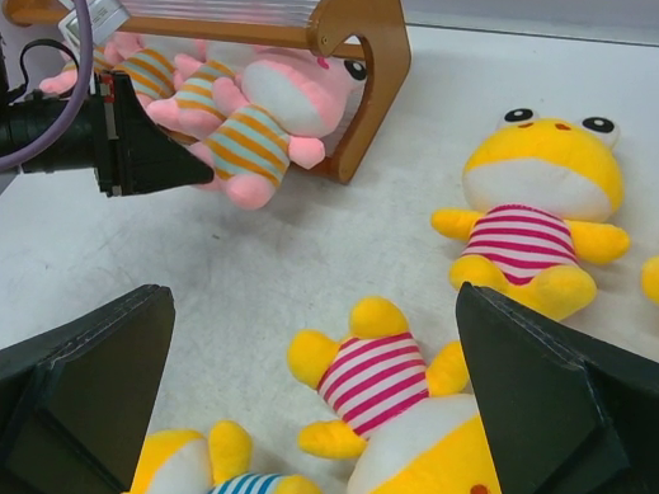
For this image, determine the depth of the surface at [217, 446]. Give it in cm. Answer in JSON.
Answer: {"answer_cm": 36.2}
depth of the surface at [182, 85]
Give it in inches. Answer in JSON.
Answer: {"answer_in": 21.3}
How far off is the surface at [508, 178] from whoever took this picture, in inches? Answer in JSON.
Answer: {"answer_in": 15.4}
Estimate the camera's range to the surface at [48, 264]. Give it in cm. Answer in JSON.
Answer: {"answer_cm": 60.6}
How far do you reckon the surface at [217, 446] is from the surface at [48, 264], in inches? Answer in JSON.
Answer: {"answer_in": 15.0}
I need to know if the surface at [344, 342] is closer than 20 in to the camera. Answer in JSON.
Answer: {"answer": true}
